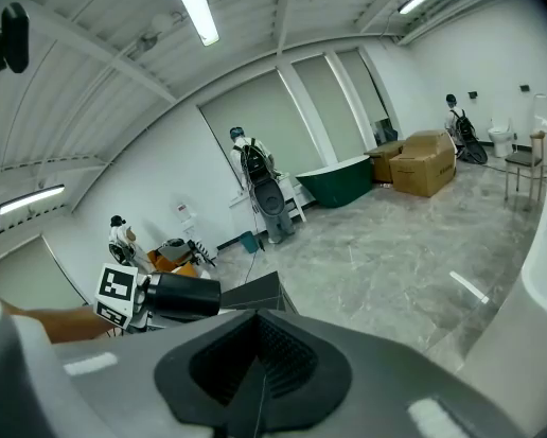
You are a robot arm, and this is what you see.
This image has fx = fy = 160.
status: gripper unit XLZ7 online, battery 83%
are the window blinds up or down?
Pulled down
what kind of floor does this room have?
It's a shiny grey floor with a marble-like pattern.
Is the separation between the spot located at 181,294 and the camera under 0.33 ft? (yes/no)
no
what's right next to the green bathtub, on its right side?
Brown cardboard boxes are next to the tub on its right.
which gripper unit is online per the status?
XLZ7
